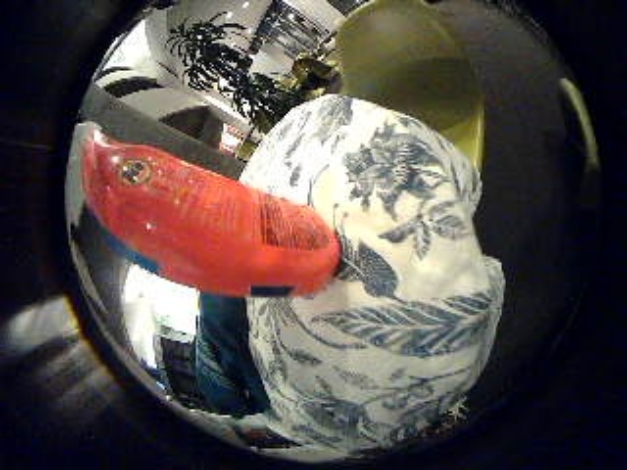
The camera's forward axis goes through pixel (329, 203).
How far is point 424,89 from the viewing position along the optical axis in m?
0.331

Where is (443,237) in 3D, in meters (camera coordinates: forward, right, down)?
(0.063, 0.056, 0.021)

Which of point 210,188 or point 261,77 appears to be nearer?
point 210,188

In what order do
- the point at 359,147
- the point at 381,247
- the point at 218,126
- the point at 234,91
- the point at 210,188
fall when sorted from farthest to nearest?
the point at 218,126 > the point at 234,91 > the point at 359,147 > the point at 381,247 > the point at 210,188

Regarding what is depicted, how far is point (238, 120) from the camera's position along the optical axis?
3.407 m

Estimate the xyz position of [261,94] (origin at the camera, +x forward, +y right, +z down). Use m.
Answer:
(1.170, -0.713, -1.003)

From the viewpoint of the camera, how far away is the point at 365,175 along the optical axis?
113 millimetres

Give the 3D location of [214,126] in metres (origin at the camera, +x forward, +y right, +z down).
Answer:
(3.301, -3.536, -2.089)

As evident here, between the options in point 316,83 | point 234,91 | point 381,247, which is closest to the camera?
point 381,247

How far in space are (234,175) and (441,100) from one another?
1.811m

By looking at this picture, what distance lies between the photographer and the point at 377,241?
88 millimetres

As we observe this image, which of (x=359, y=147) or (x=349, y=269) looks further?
(x=359, y=147)

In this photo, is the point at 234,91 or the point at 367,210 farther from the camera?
the point at 234,91

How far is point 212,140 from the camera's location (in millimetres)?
3338

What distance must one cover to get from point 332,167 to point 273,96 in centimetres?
156.6

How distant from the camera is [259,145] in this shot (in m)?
0.540

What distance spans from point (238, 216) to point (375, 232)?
0.079m

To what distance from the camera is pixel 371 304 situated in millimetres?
74

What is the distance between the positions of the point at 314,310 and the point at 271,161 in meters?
0.297

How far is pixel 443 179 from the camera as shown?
73 mm

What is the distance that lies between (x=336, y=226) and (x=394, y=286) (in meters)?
0.062

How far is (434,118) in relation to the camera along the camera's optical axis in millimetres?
375

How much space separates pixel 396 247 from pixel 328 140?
0.142 meters
